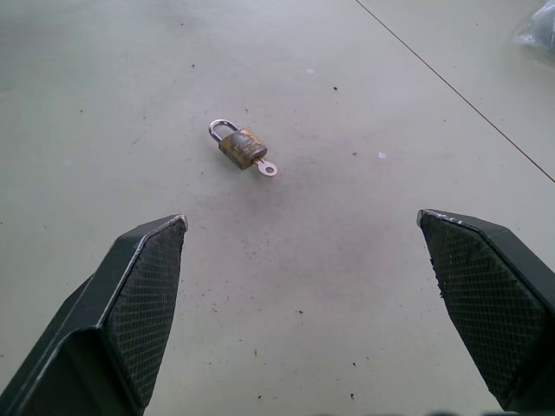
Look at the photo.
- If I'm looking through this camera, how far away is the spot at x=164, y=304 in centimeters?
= 8.1
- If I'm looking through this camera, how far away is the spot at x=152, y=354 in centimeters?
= 7.2
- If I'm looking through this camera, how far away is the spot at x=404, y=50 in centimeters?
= 31.7
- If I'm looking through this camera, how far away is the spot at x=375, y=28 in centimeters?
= 33.2
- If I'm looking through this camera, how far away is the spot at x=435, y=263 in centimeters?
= 9.5
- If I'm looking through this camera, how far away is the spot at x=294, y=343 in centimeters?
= 17.5
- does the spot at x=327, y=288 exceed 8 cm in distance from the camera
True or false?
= true
